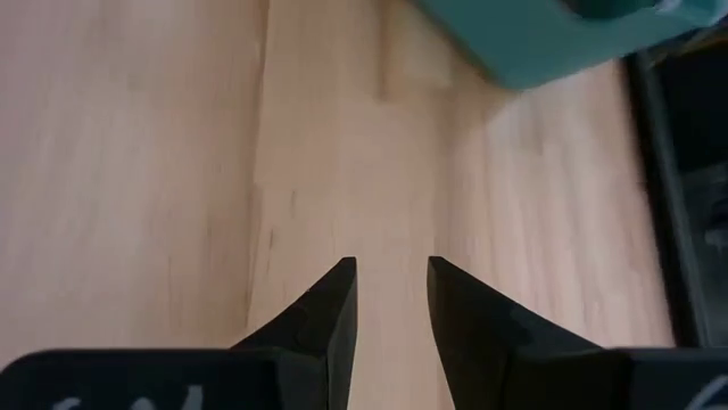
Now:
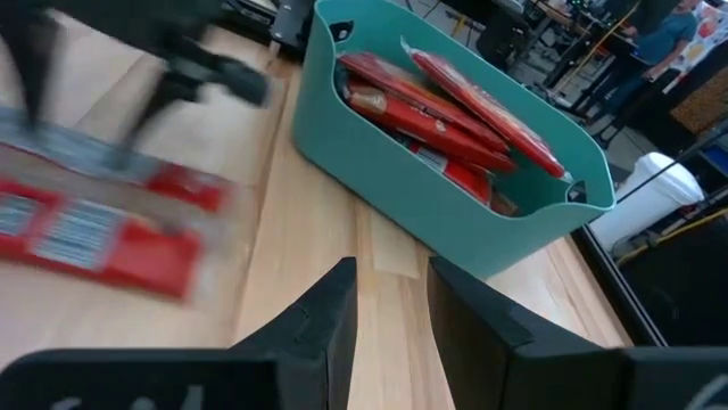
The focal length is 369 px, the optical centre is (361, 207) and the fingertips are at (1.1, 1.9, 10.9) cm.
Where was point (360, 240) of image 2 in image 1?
[388, 38]
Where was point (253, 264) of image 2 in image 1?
[266, 70]
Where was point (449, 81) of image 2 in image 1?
out of view
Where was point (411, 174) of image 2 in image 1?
out of view
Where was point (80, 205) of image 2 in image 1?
out of view
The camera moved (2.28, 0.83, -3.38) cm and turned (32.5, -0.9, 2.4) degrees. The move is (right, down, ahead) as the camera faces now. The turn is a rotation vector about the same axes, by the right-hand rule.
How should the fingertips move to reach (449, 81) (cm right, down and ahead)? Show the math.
Match in image 1: out of view, so can't triangulate
Estimated depth ≈ 31.5 cm
Right of the camera ≈ 7.6 cm
Down from the camera ≈ -10.9 cm
From the fingertips = (right, down, depth) − fingertips = (7.6, -10.9, 31.5) − (1.1, 1.9, 10.9) = (6.5, -12.8, 20.6) cm
Between the fingers? no
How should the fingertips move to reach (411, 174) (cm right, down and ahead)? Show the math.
Match in image 1: out of view, so can't triangulate
Estimated depth ≈ 28.7 cm
Right of the camera = (x − centre x) × depth ÷ focal length = (411 − 361) × 28.7 ÷ 369 = 3.9 cm
Down from the camera = (y − centre y) × depth ÷ focal length = (174 − 207) × 28.7 ÷ 369 = -2.6 cm
From the fingertips = (right, down, depth) − fingertips = (3.9, -2.6, 28.7) − (1.1, 1.9, 10.9) = (2.8, -4.5, 17.8) cm
Between the fingers? no
